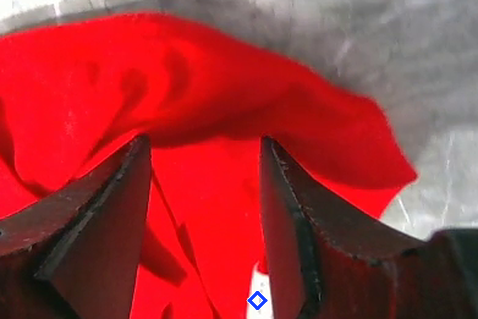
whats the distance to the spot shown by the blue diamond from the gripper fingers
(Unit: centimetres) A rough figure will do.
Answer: 8 centimetres.
